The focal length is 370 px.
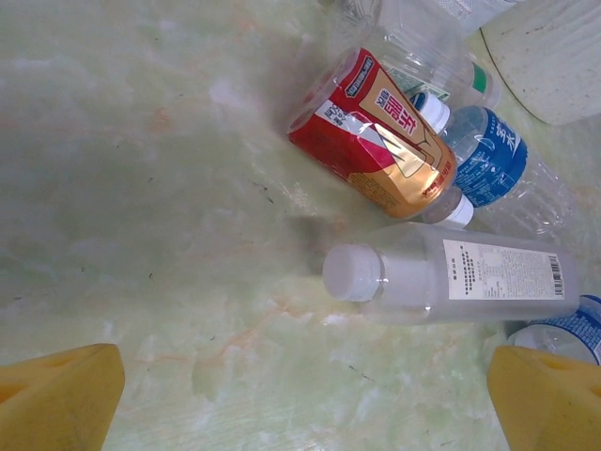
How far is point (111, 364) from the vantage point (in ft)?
0.294

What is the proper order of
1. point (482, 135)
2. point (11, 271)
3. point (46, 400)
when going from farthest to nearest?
point (482, 135), point (11, 271), point (46, 400)

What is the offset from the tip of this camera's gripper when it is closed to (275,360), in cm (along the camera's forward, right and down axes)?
(10.3, -1.4, 4.3)

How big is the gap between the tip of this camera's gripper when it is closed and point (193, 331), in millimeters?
102

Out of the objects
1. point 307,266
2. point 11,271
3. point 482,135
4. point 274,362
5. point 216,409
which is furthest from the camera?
point 482,135

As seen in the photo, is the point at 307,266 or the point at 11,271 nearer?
the point at 11,271

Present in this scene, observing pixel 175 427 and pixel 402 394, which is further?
pixel 402 394

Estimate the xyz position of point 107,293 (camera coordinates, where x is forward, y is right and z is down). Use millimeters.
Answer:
(163, -86, 30)

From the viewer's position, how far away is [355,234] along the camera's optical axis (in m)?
0.245

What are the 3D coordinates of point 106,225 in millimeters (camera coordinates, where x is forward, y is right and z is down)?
(169, -89, 0)

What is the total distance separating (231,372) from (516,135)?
0.244 meters

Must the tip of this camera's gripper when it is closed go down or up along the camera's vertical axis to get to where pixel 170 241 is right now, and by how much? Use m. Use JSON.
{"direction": "up", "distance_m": 0.022}

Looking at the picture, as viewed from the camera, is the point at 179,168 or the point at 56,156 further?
the point at 179,168

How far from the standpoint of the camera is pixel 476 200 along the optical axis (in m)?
0.270

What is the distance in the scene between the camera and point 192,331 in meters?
0.179

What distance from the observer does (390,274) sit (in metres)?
0.193

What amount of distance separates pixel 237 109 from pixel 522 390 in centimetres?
19.3

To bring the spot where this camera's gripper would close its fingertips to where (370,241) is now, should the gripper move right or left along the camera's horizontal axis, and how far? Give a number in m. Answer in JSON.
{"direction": "right", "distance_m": 0.039}

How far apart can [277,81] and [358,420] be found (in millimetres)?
215

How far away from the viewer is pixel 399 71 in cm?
23.4

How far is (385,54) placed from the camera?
221mm

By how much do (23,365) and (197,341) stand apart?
4.19 inches

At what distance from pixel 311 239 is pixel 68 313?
0.130 m

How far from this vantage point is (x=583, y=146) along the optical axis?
479 millimetres

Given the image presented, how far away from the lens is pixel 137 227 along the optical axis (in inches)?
6.91

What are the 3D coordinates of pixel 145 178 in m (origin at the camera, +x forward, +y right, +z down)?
(0.182, -0.077, -0.023)
